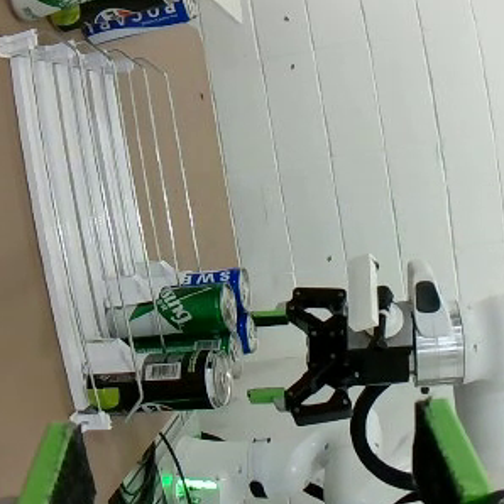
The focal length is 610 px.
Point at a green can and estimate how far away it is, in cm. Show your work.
Location: (181, 310)
Opposite edges: (170, 286), (172, 333)
Apparent size = sqrt((172 - 170)^2 + (333 - 286)^2) = 47 px
True size: about 5.0 cm
Distance = focal length * true size / apparent size = 610 * 5.0 / 47 = 64.9 cm
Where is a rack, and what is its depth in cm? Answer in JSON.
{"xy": [104, 154], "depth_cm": 68.5}
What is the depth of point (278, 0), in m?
2.022
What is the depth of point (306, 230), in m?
2.103
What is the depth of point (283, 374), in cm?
218.4
